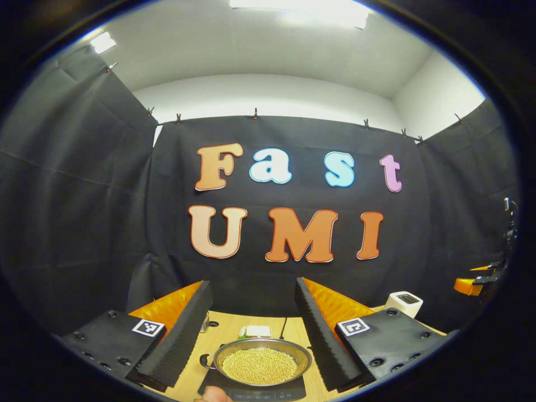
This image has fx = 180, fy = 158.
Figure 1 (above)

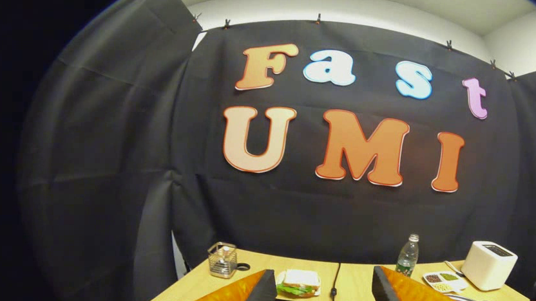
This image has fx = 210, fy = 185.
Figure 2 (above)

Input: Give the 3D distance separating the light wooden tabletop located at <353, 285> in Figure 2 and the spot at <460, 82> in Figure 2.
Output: 45.2 inches.
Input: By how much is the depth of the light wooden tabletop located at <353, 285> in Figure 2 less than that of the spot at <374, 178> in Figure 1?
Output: 15.4 inches.
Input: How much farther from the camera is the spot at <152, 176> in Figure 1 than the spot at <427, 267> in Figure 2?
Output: 14.7 inches.
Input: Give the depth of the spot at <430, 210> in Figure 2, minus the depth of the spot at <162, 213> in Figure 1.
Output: -9.8 inches.
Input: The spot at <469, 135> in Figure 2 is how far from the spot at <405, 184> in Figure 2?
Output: 17.4 inches.
